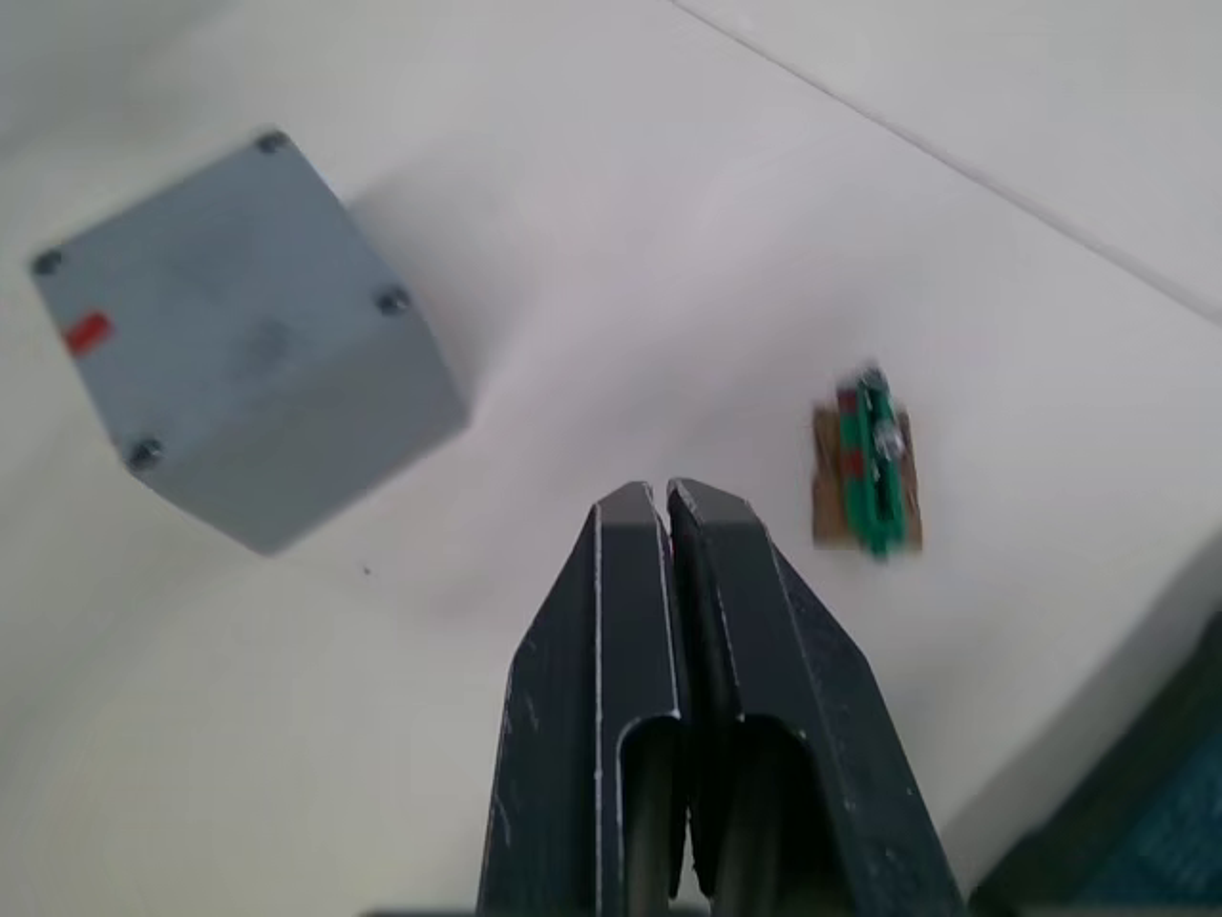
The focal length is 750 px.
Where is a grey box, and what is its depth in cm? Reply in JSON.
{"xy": [260, 363], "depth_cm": 15.7}
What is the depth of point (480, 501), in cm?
20.0
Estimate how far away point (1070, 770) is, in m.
0.151
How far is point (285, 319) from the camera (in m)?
0.162
